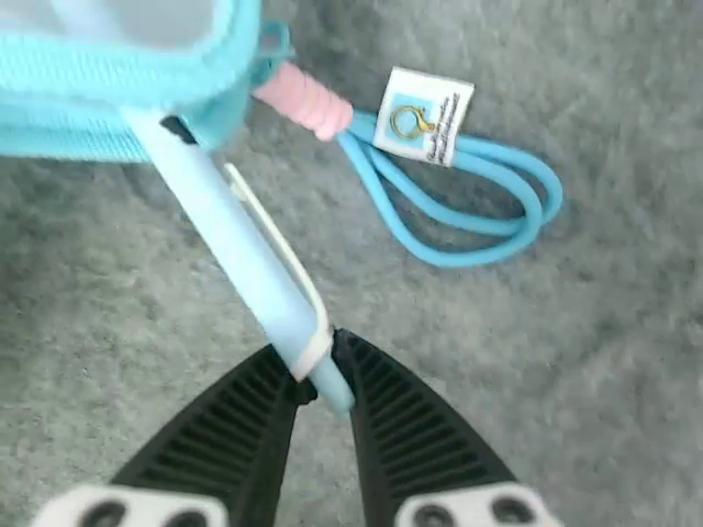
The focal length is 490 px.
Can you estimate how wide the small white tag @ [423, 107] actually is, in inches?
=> 1.2
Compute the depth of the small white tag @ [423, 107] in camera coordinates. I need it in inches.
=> 7.0
